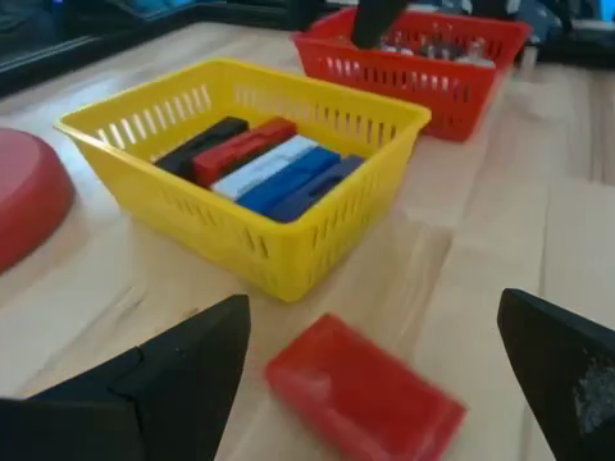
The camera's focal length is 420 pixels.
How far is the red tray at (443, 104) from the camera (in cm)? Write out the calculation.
Actual size ≈ 14.1 cm
Edge pixels: (301, 61), (498, 83)
Apparent size = sqrt((498 - 301)^2 + (83 - 61)^2) = 198 px
Distance from the camera = focal length * actual size / apparent size = 420 * 14.1 / 198 = 29.9 cm
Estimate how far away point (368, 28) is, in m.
0.145
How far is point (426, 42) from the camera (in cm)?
35.0
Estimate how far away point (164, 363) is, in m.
0.067
